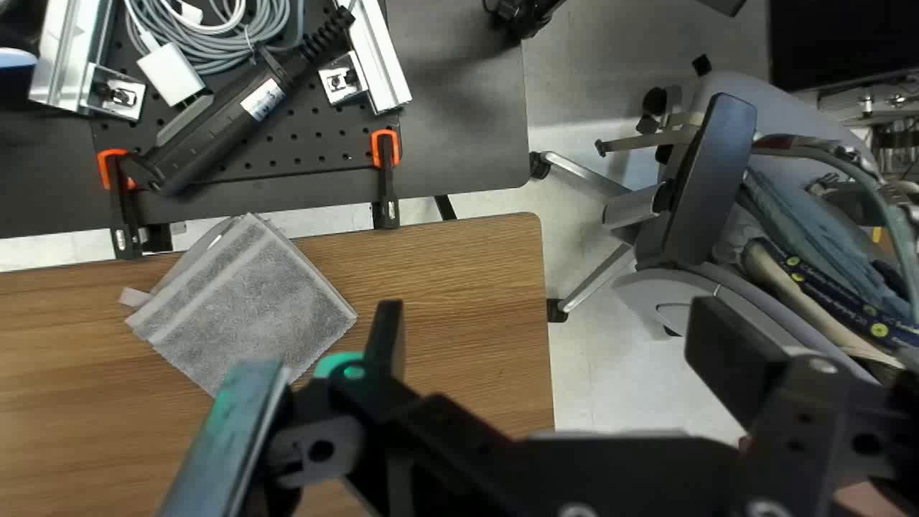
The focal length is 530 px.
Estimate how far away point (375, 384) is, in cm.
11.0
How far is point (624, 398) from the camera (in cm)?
173.0
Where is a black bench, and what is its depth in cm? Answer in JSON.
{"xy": [466, 143], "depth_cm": 63.2}
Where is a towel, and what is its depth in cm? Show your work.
Pixel: (247, 309)
Endpoints: (180, 371), (305, 256)
Size in pixels = √((305 − 180)² + (371 − 256)²) = 170 px
Real size ≈ 18.0 cm
Depth = focal length × real size / size in pixels = 530 × 18.0 / 170 = 56.1 cm
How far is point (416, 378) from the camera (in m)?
0.653
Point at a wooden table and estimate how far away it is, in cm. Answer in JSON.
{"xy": [460, 288], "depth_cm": 65.3}
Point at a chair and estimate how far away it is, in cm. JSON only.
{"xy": [701, 173], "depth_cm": 80.3}
